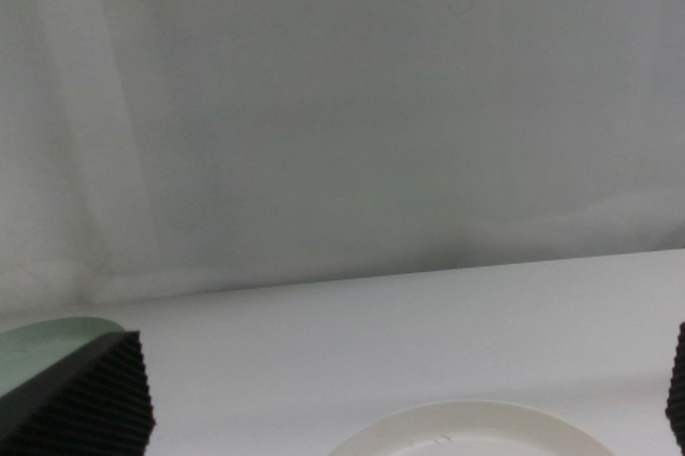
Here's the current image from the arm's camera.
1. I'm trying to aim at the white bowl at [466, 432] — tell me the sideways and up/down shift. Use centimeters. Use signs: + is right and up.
[+4.2, -19.3]
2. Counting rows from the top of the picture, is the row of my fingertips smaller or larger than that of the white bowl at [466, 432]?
smaller
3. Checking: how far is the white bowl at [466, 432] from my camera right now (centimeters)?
39.0
